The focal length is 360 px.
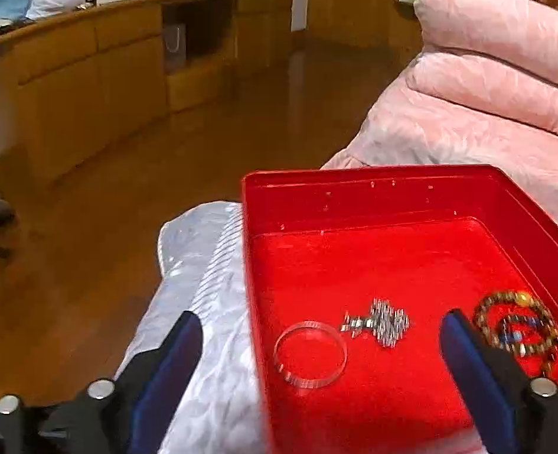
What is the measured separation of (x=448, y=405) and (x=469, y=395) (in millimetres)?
146

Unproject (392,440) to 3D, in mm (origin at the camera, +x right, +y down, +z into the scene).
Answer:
(63, 128, 181)

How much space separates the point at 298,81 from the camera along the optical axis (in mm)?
2225

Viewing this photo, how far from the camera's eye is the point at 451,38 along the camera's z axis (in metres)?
0.70

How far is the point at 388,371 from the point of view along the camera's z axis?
220 mm

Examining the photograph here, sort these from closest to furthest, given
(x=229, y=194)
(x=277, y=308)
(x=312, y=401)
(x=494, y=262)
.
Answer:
(x=312, y=401)
(x=277, y=308)
(x=494, y=262)
(x=229, y=194)

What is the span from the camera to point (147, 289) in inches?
36.31

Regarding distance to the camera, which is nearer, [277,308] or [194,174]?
[277,308]

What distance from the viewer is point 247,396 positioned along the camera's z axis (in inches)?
8.24

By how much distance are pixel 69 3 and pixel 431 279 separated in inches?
59.82

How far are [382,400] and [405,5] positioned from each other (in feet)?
12.03

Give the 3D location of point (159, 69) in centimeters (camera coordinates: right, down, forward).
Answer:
(-57.3, -72.2, 152.0)

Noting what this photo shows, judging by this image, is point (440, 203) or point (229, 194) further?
point (229, 194)

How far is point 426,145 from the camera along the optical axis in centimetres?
65.2

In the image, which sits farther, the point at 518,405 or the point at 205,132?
the point at 205,132

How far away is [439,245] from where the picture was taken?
1.047 feet

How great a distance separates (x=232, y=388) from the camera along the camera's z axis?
0.21m

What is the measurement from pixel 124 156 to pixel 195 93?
55.6cm

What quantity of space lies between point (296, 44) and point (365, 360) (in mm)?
3506

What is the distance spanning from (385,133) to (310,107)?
1262 mm

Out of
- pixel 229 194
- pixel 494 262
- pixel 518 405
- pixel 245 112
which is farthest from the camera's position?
pixel 245 112

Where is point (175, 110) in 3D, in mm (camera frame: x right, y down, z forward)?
(-536, -581, 1732)

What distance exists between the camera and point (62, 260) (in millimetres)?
995
